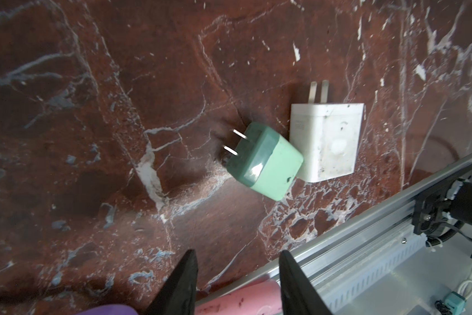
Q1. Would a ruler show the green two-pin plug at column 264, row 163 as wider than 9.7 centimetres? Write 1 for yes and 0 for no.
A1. 0

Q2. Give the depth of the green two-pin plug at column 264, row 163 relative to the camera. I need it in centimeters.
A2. 12.8

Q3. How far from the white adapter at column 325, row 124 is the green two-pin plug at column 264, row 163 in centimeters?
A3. 5.4

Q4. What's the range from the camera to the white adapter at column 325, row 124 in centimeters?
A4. 13.8

